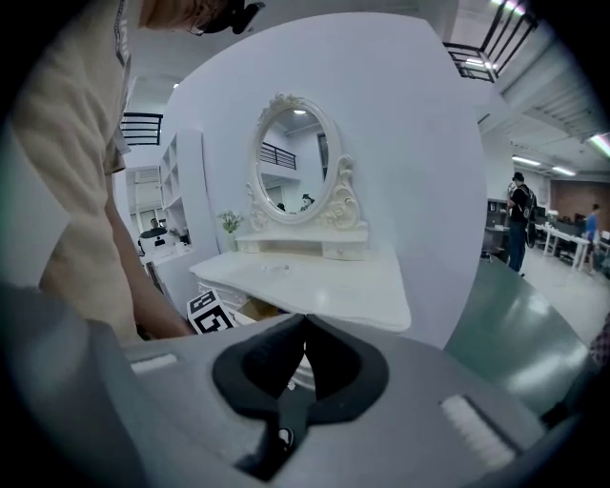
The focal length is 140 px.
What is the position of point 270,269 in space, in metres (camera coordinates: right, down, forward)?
(-0.143, 0.112, 0.580)

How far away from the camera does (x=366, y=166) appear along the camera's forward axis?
58.1cm

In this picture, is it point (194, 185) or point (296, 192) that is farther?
point (194, 185)

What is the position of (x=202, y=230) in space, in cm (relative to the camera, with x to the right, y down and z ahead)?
(-99.9, -11.6, 123.6)

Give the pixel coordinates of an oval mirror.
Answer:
[294,159]

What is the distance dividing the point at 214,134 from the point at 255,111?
554mm

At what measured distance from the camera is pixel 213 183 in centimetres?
116.4

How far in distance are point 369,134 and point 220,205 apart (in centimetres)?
123.2

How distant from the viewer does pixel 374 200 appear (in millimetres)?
605

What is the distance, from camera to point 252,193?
87.2 cm

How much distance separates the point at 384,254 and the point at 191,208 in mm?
1553

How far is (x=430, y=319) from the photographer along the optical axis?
0.573 meters

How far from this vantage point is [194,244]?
1171mm

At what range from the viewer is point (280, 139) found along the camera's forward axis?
72.9 centimetres

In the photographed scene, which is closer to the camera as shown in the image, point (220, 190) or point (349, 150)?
point (349, 150)

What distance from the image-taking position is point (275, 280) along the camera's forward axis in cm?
48.5

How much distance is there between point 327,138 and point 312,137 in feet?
0.358
